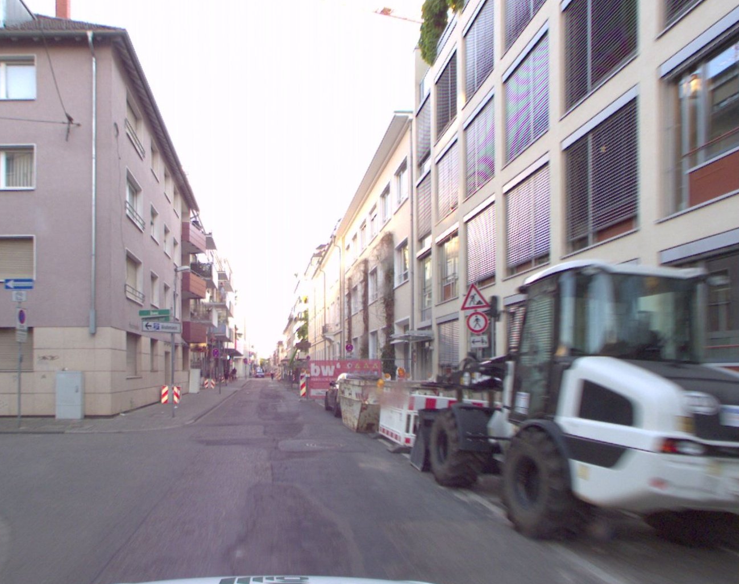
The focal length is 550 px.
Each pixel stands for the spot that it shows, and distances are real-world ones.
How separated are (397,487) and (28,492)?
4759mm

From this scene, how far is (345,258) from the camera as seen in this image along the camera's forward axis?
4900 cm

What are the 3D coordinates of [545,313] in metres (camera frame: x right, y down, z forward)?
(1.66, 0.24, 5.90)

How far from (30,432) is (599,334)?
13036 mm

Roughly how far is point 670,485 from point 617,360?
1083mm

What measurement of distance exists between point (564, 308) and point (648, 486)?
1.78m

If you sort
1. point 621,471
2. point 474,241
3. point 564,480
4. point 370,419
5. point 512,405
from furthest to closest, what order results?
point 474,241, point 370,419, point 512,405, point 564,480, point 621,471

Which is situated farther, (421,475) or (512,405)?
(421,475)

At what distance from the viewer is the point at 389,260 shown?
3059 cm

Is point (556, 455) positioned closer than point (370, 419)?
Yes

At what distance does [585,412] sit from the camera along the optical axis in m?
5.06

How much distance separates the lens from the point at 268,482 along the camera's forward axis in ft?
22.7

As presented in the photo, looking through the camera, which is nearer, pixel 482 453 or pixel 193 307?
pixel 482 453

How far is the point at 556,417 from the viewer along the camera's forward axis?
5282 mm

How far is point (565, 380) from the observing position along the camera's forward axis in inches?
208

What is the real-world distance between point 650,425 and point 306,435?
8.50 m

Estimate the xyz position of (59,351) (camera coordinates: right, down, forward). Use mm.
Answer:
(-9380, 1675, 15177)

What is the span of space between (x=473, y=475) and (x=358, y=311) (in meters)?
34.5

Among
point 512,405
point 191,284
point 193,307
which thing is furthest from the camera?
point 193,307

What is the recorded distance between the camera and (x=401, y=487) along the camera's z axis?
690cm

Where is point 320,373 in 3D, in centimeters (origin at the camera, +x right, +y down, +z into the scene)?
(-237, 380, 2583)

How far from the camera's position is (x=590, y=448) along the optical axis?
183 inches

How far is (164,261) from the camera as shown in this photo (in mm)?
24628
